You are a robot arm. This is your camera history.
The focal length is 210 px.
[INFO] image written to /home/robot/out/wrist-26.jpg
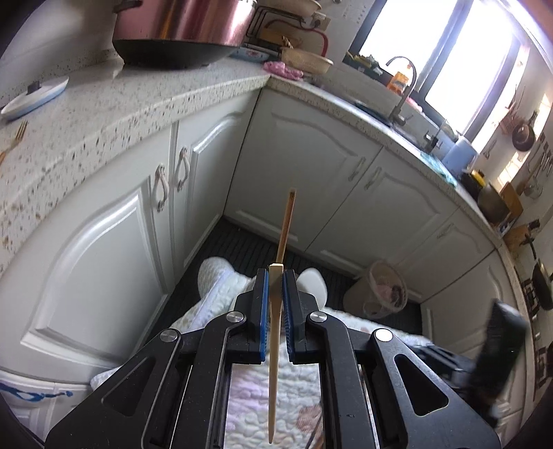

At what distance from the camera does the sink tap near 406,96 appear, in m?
0.776 m
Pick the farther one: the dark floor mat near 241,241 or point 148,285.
the dark floor mat near 241,241
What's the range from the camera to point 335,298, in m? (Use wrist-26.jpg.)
1.027 m
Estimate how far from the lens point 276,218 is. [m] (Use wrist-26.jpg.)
0.984 m
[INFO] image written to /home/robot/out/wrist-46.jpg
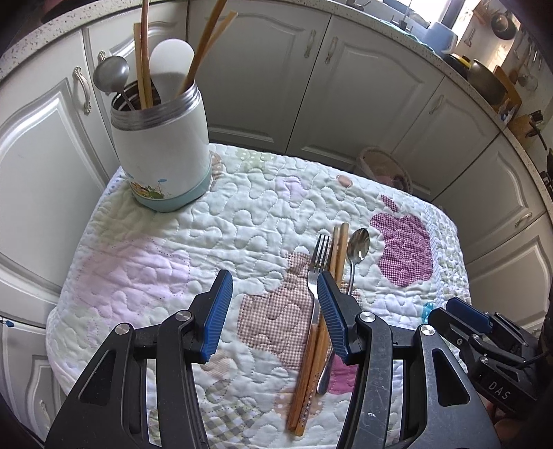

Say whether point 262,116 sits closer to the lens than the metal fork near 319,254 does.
no
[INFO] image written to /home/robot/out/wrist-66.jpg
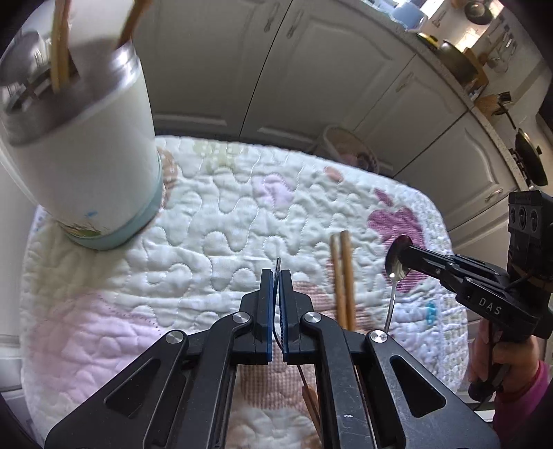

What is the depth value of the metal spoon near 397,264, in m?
0.168 m
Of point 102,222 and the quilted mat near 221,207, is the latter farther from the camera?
yes
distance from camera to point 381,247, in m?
0.221 m
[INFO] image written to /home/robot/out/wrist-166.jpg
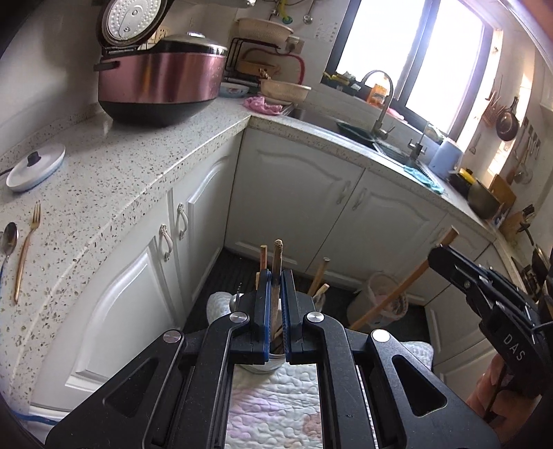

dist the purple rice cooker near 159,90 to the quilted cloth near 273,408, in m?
0.646 m
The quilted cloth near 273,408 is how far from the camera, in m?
0.286 m
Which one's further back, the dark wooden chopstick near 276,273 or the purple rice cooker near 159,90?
the purple rice cooker
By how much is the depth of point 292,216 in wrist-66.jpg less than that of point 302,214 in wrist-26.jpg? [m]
0.733 m
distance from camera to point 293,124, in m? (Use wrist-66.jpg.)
0.794 m
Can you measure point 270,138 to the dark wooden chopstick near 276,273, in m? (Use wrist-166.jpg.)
0.666 m
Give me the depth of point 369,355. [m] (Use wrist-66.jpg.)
0.060 m
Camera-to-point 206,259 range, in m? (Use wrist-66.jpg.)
0.153 m
